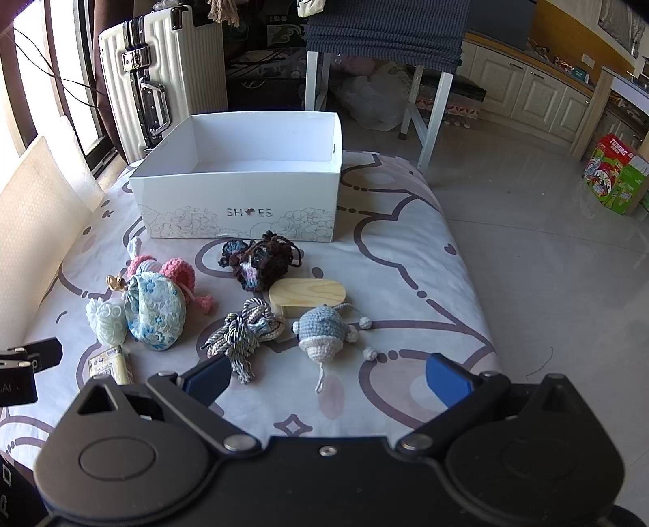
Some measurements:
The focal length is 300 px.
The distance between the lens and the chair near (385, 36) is 50cm.
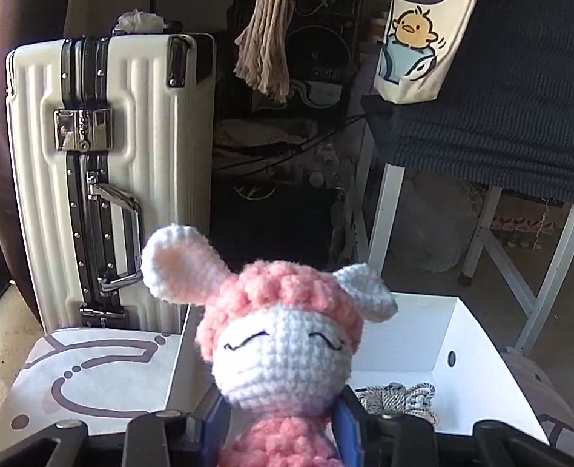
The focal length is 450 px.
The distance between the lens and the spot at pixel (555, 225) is 129cm.
